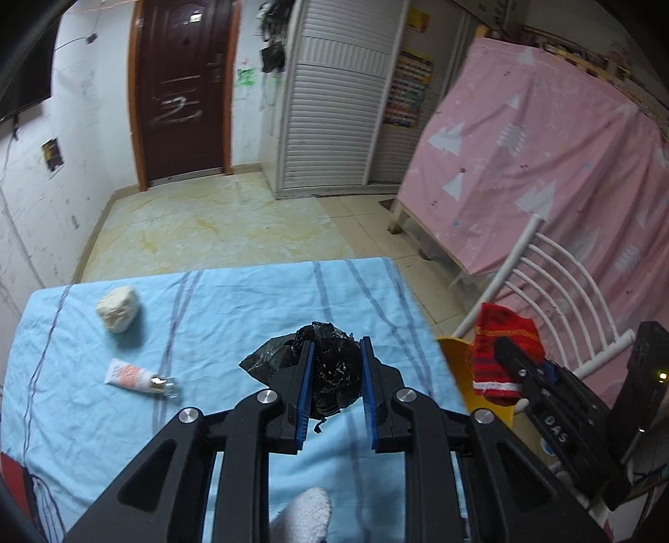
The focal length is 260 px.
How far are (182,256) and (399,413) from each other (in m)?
1.547

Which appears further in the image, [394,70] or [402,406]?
[394,70]

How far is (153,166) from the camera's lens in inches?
65.93

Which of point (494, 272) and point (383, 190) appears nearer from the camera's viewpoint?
point (494, 272)

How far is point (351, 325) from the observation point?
0.874ft

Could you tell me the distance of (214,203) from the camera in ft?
5.597

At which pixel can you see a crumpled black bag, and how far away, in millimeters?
(330,364), 113 millimeters

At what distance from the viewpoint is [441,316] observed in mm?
1324

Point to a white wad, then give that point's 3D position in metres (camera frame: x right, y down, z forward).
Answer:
(118, 309), at (-0.211, 0.024, 0.183)

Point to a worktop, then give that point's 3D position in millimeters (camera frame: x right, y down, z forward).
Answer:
[218,318], at (-122, 34, 244)

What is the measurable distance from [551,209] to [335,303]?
3.775ft

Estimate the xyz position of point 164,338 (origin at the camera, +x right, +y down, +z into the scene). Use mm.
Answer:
(-173, 54, 215)

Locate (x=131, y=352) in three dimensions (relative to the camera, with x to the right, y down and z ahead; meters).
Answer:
(-0.208, 0.069, 0.193)

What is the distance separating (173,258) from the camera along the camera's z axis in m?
1.283

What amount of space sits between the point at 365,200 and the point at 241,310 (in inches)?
77.59

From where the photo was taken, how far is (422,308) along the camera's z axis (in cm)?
134.1

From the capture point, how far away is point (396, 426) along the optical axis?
68mm

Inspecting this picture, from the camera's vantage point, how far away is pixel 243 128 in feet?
5.988

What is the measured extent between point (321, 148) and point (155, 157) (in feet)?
4.851

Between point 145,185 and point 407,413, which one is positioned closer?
point 407,413
